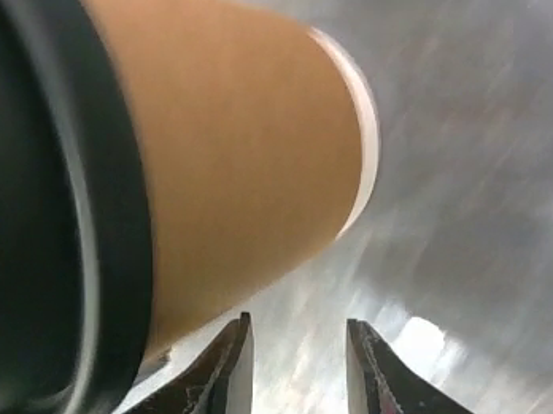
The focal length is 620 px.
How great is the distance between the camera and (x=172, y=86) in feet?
0.308

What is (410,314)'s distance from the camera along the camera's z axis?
0.513 feet

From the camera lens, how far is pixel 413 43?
5.67 inches

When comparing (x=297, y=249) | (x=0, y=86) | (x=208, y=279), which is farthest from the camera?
(x=297, y=249)

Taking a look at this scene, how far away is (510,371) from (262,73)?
90 millimetres

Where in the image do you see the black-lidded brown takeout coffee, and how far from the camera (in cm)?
(231, 137), 10.3 cm

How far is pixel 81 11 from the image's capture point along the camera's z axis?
8.7cm

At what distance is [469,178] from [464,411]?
66 millimetres

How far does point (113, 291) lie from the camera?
0.087 metres

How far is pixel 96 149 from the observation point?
8.2 cm

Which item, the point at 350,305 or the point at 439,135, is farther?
the point at 350,305

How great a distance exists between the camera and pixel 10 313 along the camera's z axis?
0.083 m

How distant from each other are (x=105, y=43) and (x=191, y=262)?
3.5 centimetres

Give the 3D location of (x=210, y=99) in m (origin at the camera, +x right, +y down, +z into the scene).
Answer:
(-0.010, -0.017, 0.100)

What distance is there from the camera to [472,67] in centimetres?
13.6

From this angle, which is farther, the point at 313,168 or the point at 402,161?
the point at 402,161

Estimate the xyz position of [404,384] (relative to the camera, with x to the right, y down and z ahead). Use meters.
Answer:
(0.021, 0.029, 0.100)

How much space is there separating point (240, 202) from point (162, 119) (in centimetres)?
2.2
